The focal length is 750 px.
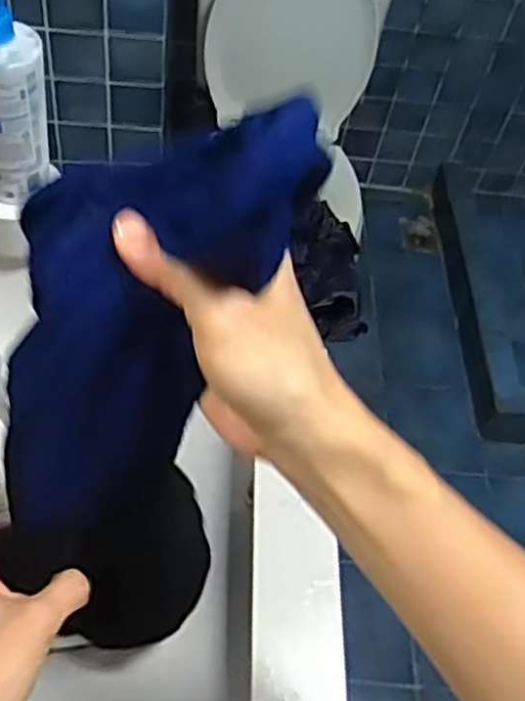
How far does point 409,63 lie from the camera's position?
1.750m

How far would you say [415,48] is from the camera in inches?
67.76

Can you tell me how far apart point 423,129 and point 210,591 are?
1566 millimetres

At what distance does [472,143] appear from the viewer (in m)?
1.960

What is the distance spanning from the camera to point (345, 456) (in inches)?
11.93

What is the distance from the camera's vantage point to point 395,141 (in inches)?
77.01

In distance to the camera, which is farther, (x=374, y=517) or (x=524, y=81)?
(x=524, y=81)

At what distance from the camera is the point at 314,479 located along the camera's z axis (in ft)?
1.023

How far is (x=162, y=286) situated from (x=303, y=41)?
1.249 m

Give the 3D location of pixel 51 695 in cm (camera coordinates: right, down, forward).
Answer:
(-17.2, 27.5, 64.1)

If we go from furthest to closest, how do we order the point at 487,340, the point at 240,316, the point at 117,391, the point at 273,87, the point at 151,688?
the point at 487,340 > the point at 273,87 > the point at 151,688 > the point at 117,391 > the point at 240,316

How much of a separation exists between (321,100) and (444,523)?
4.324ft

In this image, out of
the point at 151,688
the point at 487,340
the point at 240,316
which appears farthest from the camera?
the point at 487,340

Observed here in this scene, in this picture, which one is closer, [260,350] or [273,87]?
[260,350]

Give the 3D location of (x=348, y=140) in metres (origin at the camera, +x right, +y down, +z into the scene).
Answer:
(0.230, -0.561, 1.944)

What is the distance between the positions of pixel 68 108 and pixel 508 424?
44.08 inches

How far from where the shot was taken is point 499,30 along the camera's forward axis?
5.527 ft

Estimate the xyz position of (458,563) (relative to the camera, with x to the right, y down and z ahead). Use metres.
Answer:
(0.075, 0.080, 0.307)

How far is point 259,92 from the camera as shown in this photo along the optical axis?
1.490 metres

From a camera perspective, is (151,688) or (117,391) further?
(151,688)

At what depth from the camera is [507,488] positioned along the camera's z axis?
5.533ft

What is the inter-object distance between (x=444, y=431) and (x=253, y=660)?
1.237 m

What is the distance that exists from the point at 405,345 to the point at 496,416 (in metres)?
0.270
